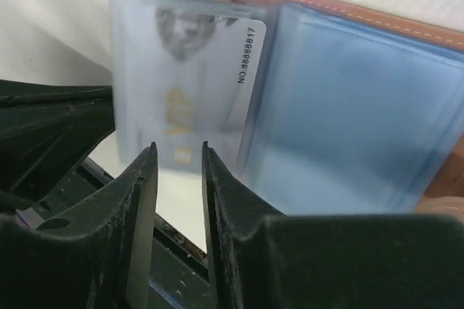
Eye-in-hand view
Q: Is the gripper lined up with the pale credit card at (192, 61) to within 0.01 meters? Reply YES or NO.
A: NO.
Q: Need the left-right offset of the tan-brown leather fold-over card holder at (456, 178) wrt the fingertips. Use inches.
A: 3.8 inches right.
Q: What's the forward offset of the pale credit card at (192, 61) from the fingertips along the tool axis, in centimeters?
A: ~2.6 centimeters.
